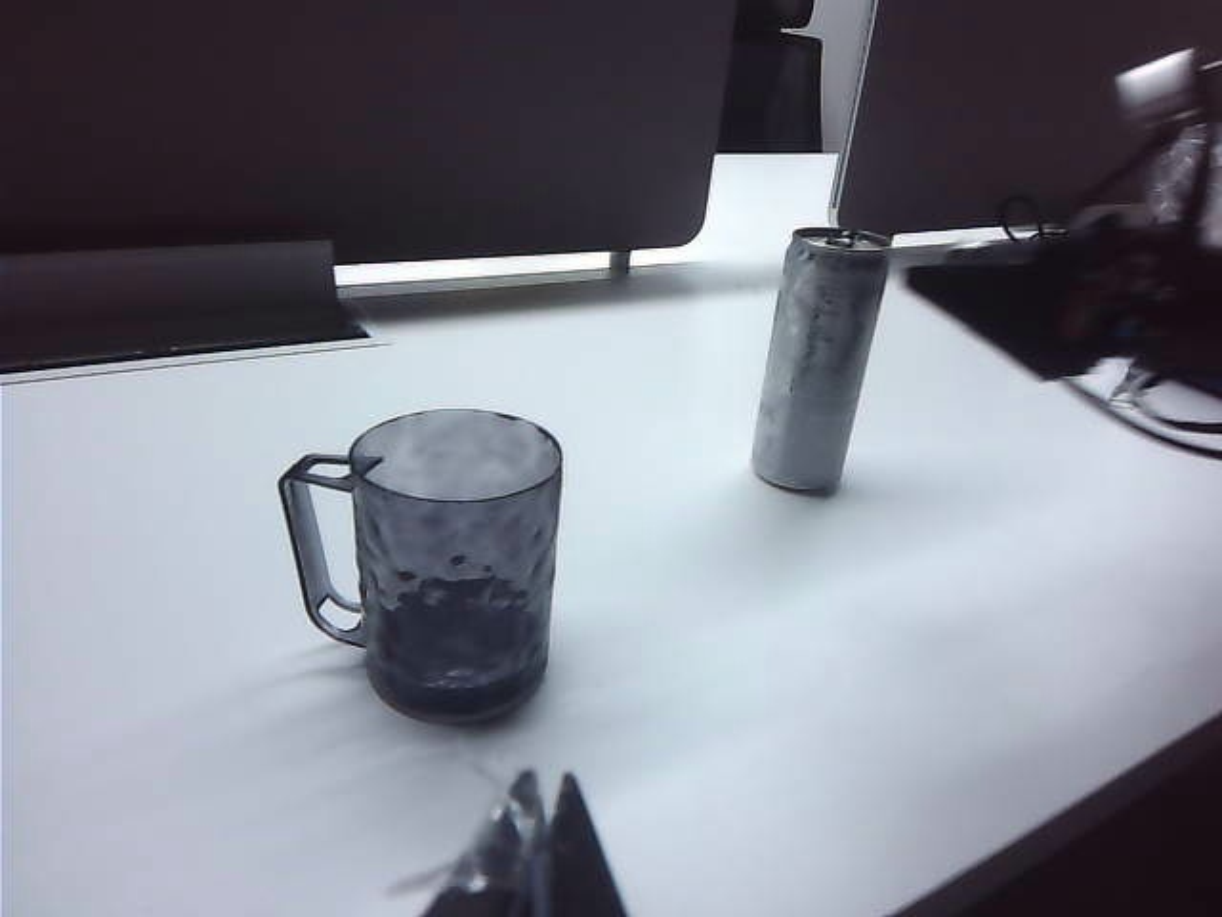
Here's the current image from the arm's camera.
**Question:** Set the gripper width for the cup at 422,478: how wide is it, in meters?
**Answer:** 0.103 m.

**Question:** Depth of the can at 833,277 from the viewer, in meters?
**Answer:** 0.457 m.

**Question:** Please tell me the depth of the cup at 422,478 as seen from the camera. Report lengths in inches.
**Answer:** 13.6 in.

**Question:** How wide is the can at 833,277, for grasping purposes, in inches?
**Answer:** 2.1 in.

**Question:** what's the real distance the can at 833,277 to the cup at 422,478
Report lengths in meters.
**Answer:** 0.243 m.

